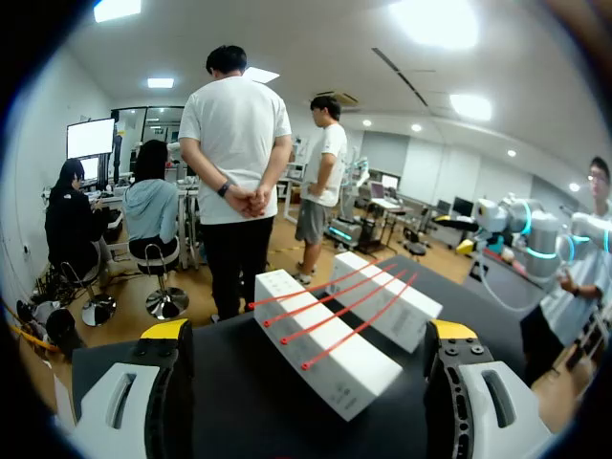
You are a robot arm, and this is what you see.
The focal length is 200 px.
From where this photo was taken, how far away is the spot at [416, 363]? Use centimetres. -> ~32.0 cm
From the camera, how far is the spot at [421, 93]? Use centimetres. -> ~217.9 cm
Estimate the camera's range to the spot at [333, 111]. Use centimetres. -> ~134.6 cm
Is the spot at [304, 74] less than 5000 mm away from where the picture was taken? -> Yes
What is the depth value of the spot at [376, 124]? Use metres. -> ~4.520 m
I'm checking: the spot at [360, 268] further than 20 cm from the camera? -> Yes
